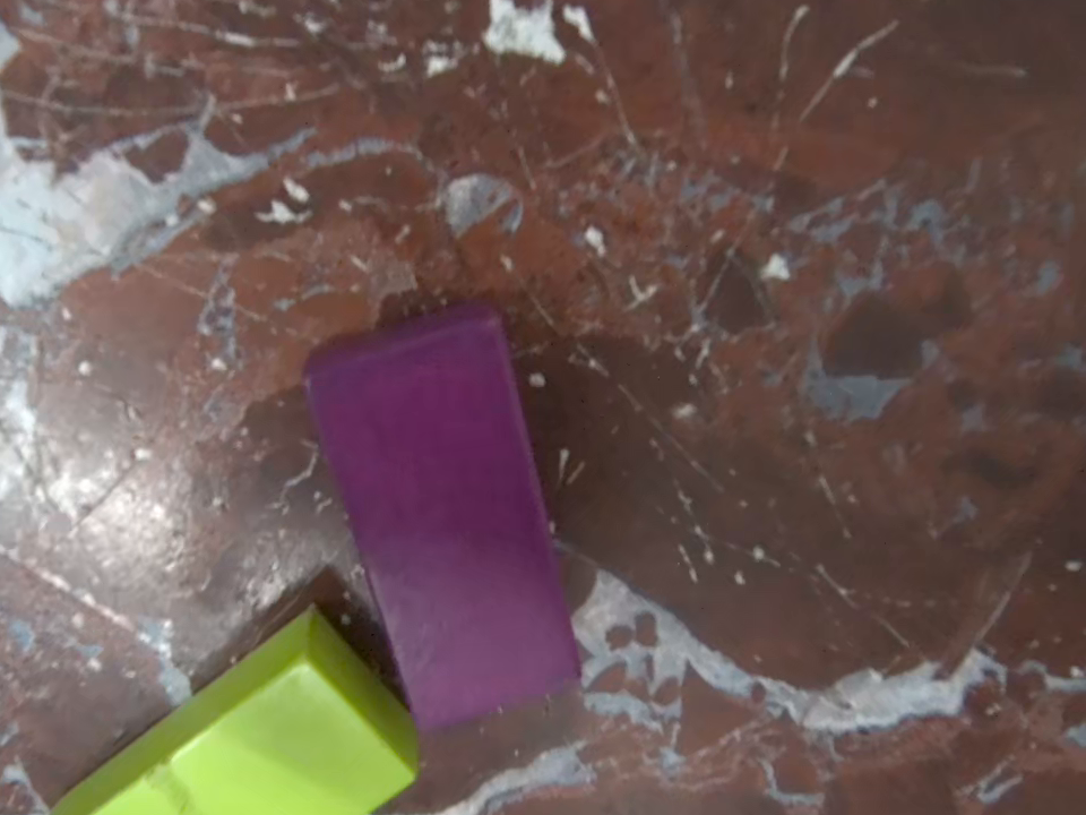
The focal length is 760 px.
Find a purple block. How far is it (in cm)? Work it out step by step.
Position in the image: (412, 389)
Edge pixels: (394, 328), (506, 705)
Span in pixels = sqrt((506 - 394)^2 + (705 - 328)^2) = 393 px
True span ≈ 6.0 cm
Distance from the camera = focal length * true span / span in pixels = 760 * 6.0 / 393 = 11.6 cm
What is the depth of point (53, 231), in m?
0.11
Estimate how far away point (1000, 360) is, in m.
0.13
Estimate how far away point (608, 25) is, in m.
0.11
